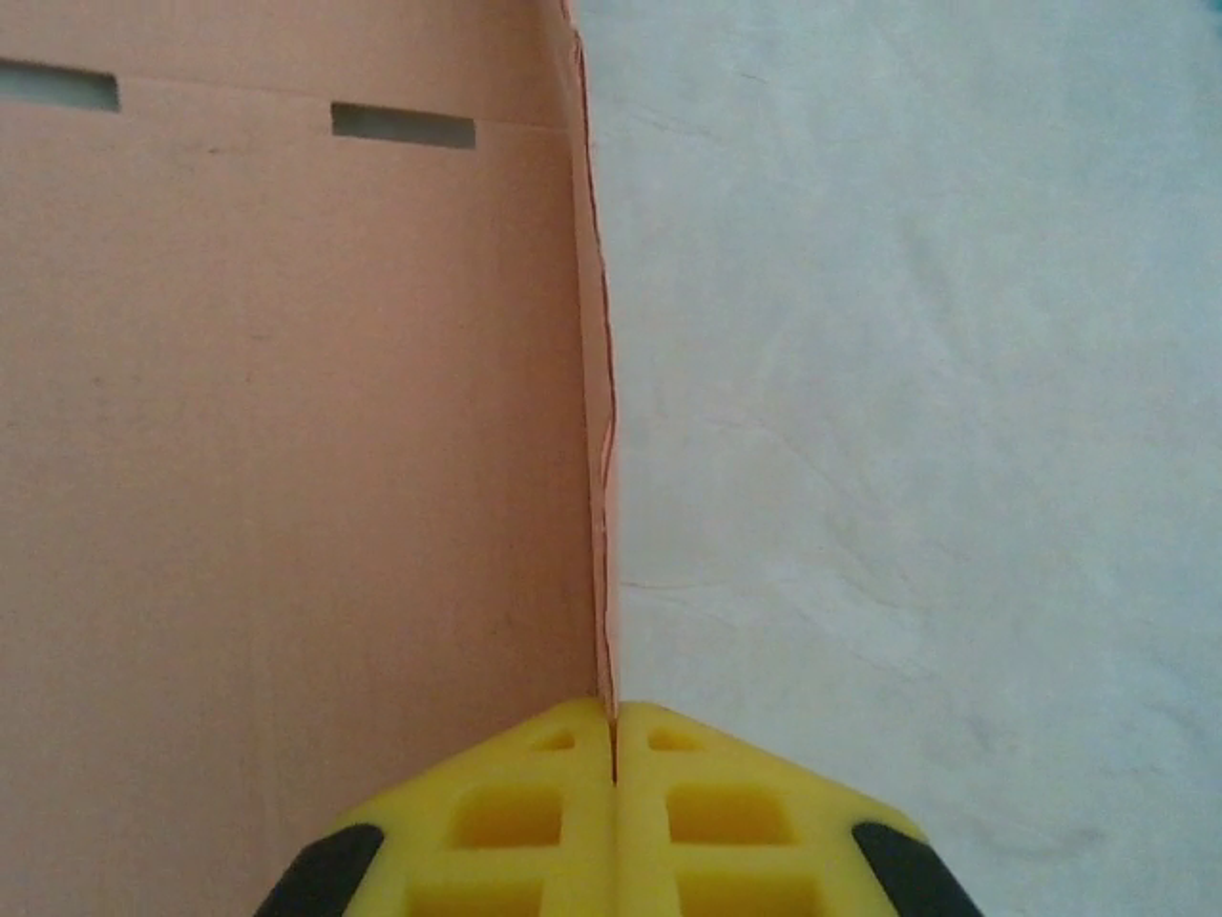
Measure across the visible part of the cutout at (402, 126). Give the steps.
Real size ~ 2.1 cm
Edges: (333, 118), (474, 135)
Size in pixels = sqrt((474 - 333)**2 + (135 - 118)**2) = 142 px
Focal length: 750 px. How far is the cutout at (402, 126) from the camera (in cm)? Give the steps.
Depth = focal length * real size / size in pixels = 750 * 2.1 / 142 = 11.1 cm
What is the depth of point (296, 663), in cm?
10.9
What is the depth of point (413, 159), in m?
0.114
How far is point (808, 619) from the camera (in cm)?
16.3
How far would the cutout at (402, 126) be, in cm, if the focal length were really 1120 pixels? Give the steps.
Depth = focal length * real size / size in pixels = 1120 * 2.1 / 142 = 16.6 cm
